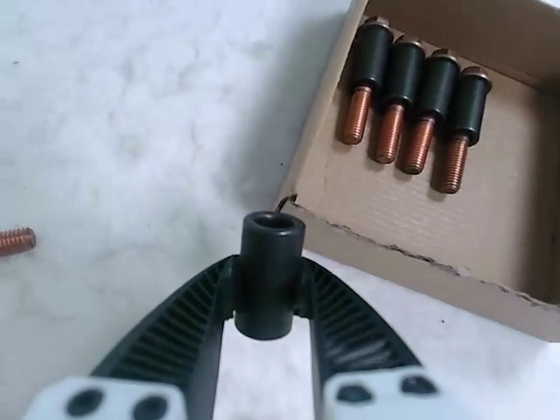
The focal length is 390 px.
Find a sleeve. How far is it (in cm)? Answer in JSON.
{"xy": [267, 302], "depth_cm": 12.3}
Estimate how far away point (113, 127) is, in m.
0.186
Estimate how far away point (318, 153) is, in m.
0.200
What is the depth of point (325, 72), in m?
0.196
